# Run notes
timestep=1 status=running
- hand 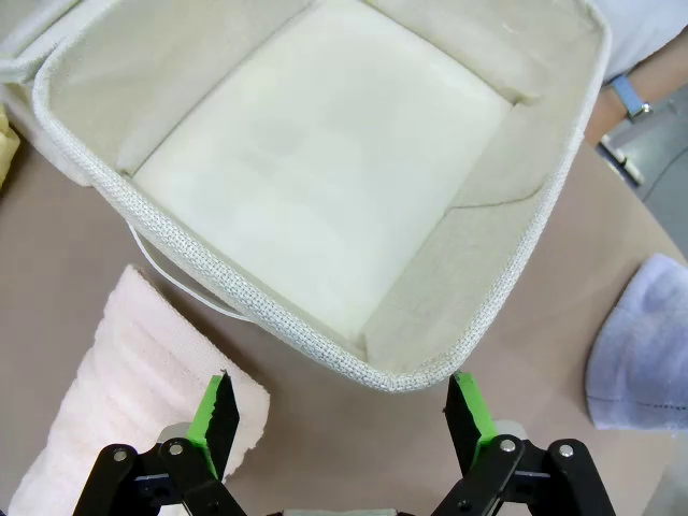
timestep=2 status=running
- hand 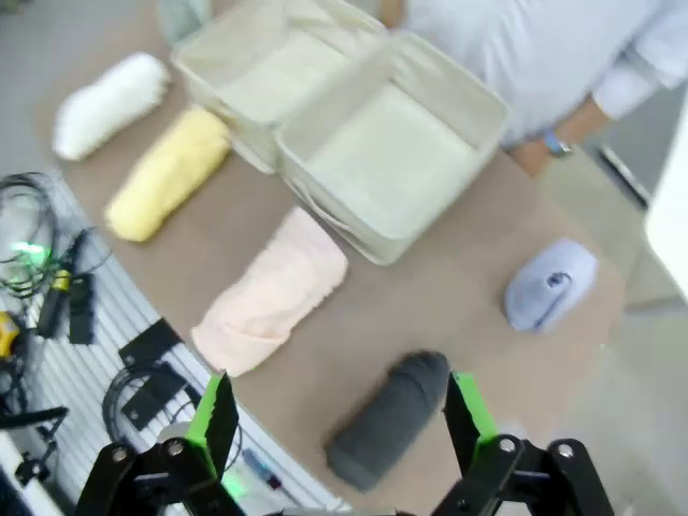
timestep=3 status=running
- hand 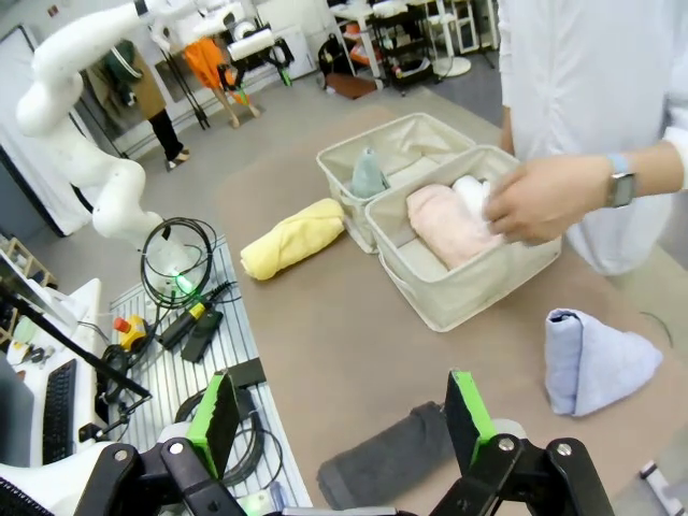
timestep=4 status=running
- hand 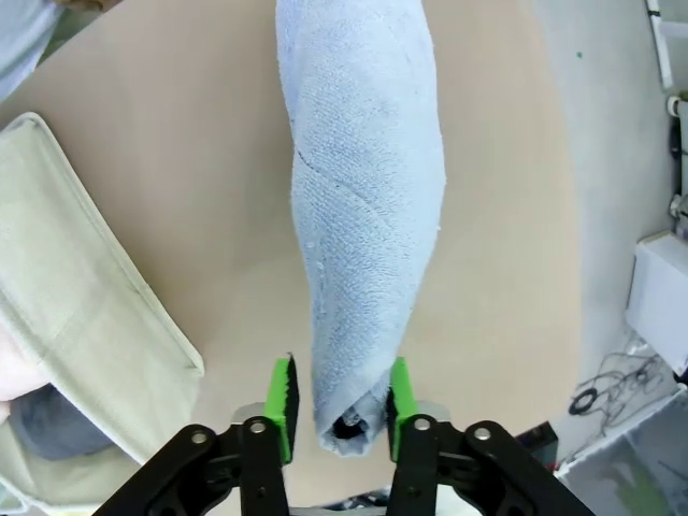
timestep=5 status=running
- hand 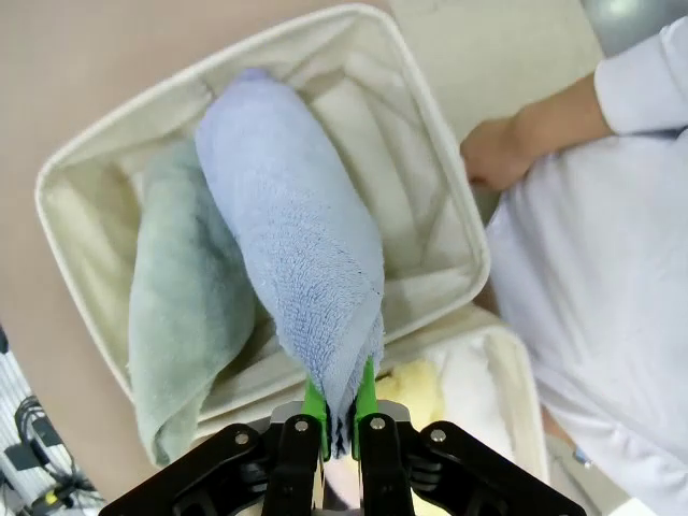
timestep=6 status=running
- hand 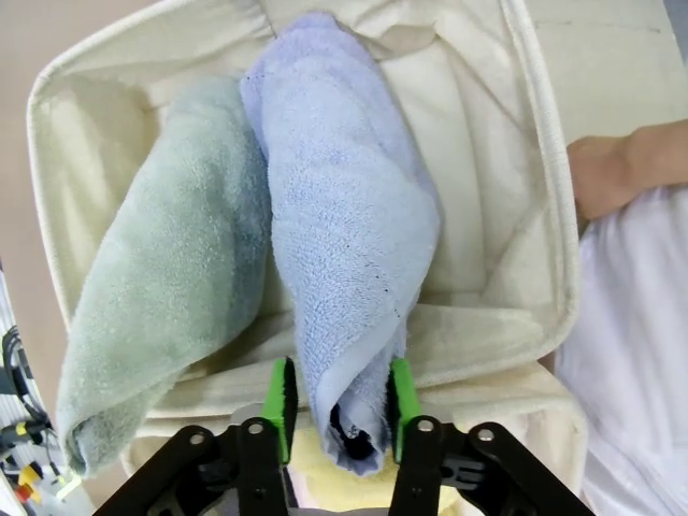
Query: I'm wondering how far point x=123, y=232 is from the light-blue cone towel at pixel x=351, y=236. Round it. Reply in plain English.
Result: Straight-line distance, the light-blue cone towel at pixel x=351, y=236 to point x=123, y=232: 12 centimetres.
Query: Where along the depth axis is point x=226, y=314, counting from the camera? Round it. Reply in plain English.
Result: The distance from the camera to point x=226, y=314 is 22 centimetres.
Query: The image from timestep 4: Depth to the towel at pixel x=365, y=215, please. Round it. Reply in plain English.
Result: The estimated depth of the towel at pixel x=365, y=215 from the camera is 13 centimetres.
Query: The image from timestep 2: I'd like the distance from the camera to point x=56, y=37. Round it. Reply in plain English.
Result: Relative to the camera, point x=56, y=37 sits at a depth of 167 centimetres.
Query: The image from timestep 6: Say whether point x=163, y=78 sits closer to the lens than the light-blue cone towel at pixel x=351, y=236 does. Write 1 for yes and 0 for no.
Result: 0
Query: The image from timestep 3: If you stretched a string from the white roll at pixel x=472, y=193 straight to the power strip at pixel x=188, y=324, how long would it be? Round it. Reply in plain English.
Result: The 3D distance between the white roll at pixel x=472, y=193 and the power strip at pixel x=188, y=324 comes to 77 centimetres.
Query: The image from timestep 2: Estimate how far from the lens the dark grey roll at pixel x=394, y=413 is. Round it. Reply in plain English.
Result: The z-distance from the camera to the dark grey roll at pixel x=394, y=413 is 47 centimetres.
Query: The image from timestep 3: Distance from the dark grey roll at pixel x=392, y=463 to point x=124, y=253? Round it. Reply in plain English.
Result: A straight line from point x=124, y=253 to the dark grey roll at pixel x=392, y=463 would be 299 centimetres long.
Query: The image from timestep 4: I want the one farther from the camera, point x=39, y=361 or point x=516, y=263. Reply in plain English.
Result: Comparing how far point x=39, y=361 and point x=516, y=263 are from the camera, the farther is point x=516, y=263.
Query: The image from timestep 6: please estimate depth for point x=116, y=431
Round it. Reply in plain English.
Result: From where the picture was taken, point x=116, y=431 is about 14 centimetres away.
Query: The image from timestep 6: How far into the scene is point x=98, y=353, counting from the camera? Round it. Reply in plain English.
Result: Point x=98, y=353 appears at a camera distance of 14 centimetres.
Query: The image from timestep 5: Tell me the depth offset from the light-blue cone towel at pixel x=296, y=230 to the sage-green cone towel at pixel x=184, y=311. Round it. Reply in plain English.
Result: The distance from the camera to the sage-green cone towel at pixel x=184, y=311 exceeds that to the light-blue cone towel at pixel x=296, y=230 by 9 centimetres.
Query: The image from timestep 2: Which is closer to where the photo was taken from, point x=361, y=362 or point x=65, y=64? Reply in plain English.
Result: Of point x=361, y=362 and point x=65, y=64, the one in front from the camera's view is point x=361, y=362.
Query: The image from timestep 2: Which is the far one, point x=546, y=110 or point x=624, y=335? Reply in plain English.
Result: When point x=546, y=110 and point x=624, y=335 are compared by camera distance, the farther is point x=624, y=335.
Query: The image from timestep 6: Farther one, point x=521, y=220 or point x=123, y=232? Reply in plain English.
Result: Comparing how far point x=521, y=220 and point x=123, y=232 are from the camera, the farther is point x=521, y=220.
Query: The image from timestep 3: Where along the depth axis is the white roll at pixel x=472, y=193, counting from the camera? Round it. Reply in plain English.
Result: The depth at the white roll at pixel x=472, y=193 is 69 centimetres.
